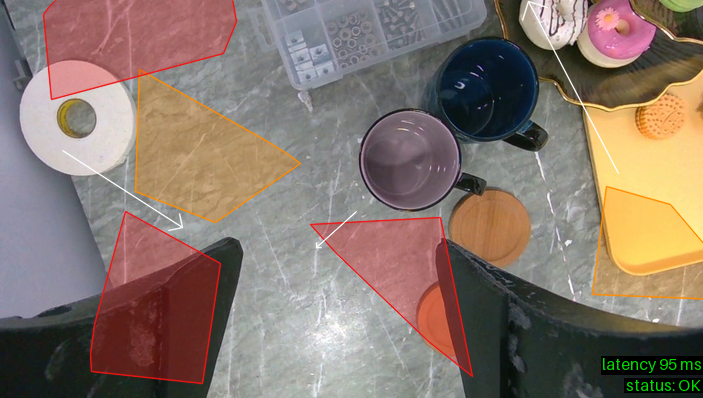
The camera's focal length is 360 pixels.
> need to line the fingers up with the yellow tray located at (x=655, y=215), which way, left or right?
right
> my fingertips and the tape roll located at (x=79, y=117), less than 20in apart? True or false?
true
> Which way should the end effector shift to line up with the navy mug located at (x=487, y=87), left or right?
right
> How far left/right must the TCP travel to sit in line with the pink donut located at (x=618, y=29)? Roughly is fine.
11in right
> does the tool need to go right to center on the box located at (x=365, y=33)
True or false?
true
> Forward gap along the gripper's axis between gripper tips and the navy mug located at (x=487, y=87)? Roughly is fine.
approximately 10in
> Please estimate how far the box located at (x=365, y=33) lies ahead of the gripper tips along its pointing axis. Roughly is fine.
approximately 10in
